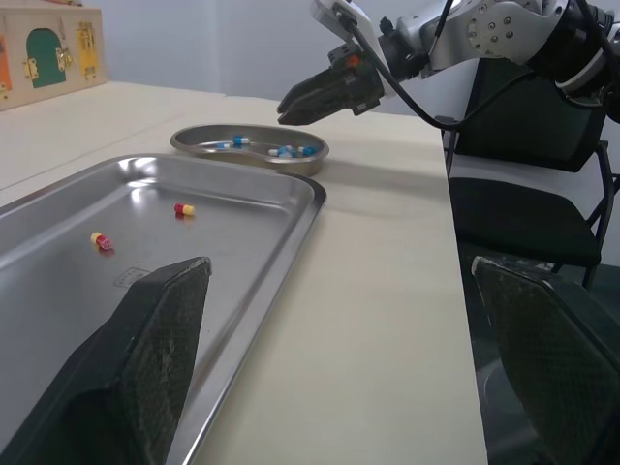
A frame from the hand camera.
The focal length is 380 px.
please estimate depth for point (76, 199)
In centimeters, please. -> Maybe 30.3 cm.
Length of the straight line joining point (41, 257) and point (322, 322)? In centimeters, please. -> ~19.3 cm
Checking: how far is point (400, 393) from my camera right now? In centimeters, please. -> 18.1 cm from the camera.
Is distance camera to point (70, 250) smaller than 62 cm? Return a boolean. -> True
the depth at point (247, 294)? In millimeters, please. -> Maybe 233 mm.
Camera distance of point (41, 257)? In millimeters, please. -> Approximately 252 mm.
